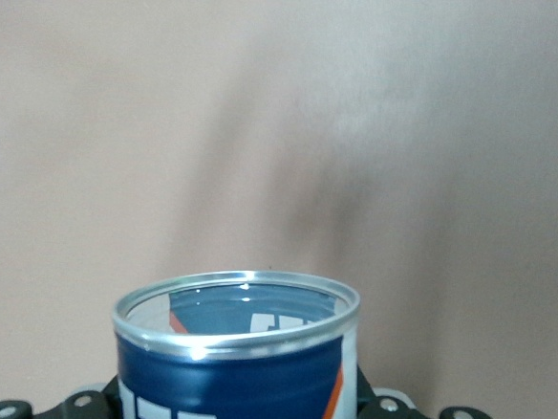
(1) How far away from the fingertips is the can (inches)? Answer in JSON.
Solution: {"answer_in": 3.0}
